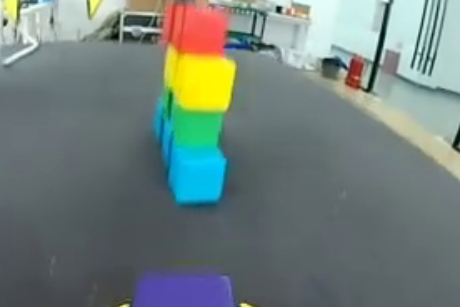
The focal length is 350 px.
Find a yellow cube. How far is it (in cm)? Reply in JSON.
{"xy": [204, 85], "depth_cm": 20.9}
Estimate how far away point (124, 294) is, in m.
0.161
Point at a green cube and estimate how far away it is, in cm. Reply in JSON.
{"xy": [195, 130], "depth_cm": 22.8}
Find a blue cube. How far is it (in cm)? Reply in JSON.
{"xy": [195, 172], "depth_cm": 22.4}
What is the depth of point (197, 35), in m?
0.207
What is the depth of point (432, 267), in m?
0.198
